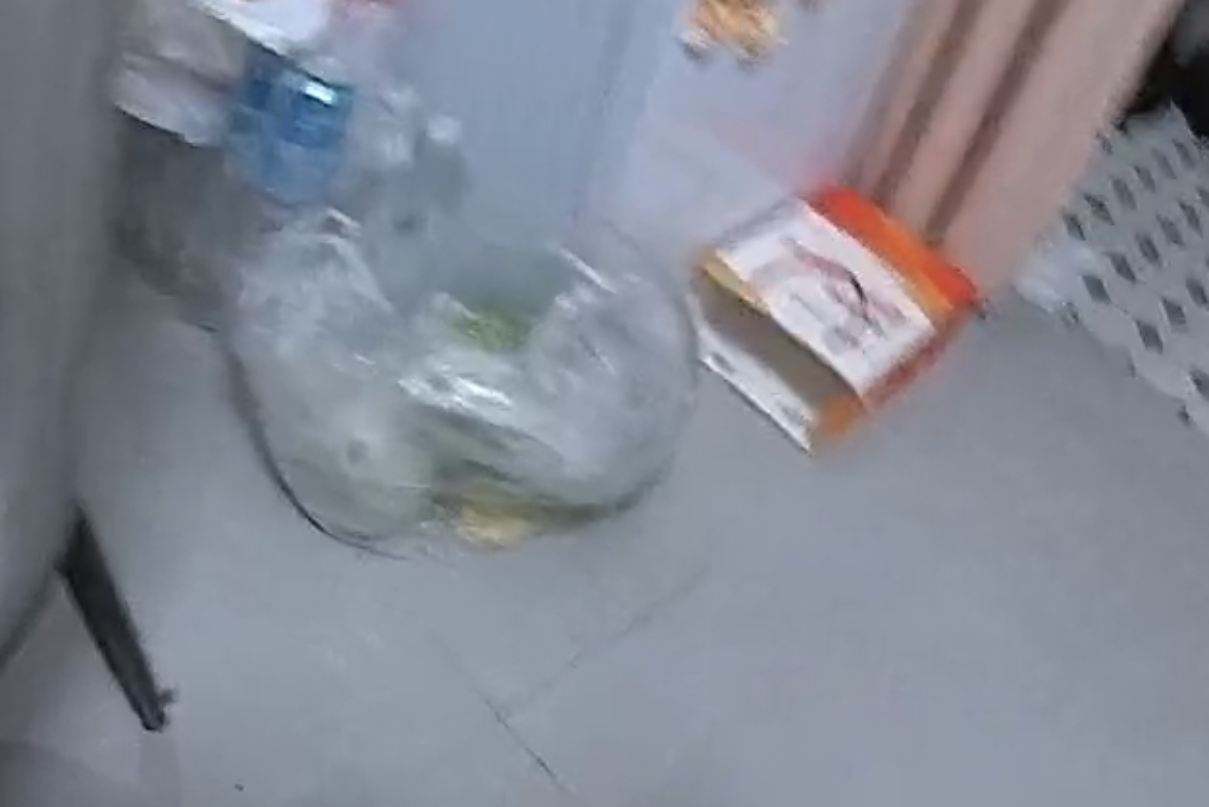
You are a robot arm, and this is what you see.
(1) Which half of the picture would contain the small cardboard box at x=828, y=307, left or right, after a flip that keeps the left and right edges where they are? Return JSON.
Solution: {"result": "right"}
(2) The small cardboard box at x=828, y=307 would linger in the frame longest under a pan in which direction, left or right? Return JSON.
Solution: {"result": "right"}
